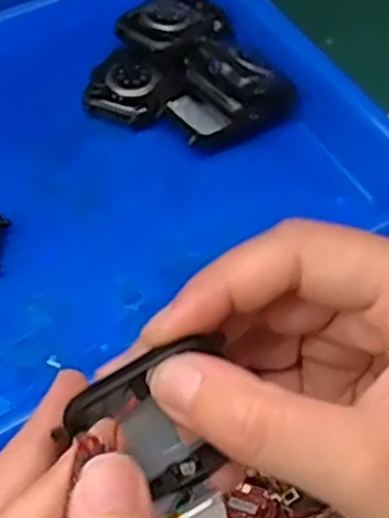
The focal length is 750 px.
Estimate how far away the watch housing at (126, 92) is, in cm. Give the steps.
Opposite edges: (92, 71), (168, 96)
True span ≈ 3.7 cm
Span in the image = √((168 - 92)² + (96 - 71)²) = 80 px
Depth = focal length · true span / span in the image = 750 · 3.7 / 80 = 34.7 cm
